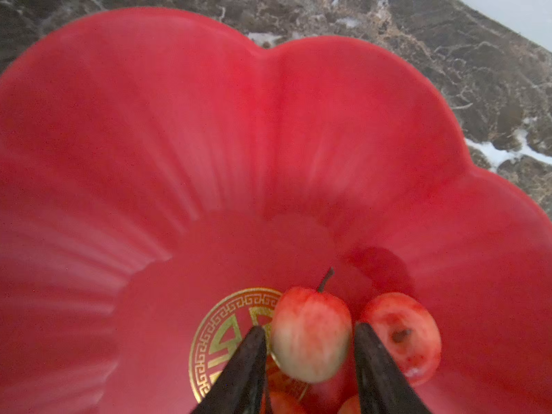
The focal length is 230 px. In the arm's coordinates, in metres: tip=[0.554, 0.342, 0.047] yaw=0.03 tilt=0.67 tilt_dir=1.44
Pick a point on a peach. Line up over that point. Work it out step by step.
Peach: at (307, 346)
Spot straight below the gripper: (311, 338)
Gap right in the picture ≈ -0.002 m
Gap up in the picture ≈ 0.000 m
Picture right, in the arm's axes = (cos(yaw), sin(yaw)) = (cos(0.03), sin(0.03)) = (1.000, 0.030)
Picture up, in the arm's axes = (-sin(yaw), cos(yaw)) = (-0.030, 1.000)
Move = gap right × picture right + gap up × picture up = -0.002 × (1.000, 0.030) + 0.000 × (-0.030, 1.000) = (-0.002, 0.000) m
Target = tip + move = (0.554, 0.342) + (-0.002, 0.000) = (0.552, 0.342) m
Distance to move = √((-0.002)² + 0.000²) = 0.002 m
Already lined up (within 0.02 m)? 0.002 < 0.02, so yes
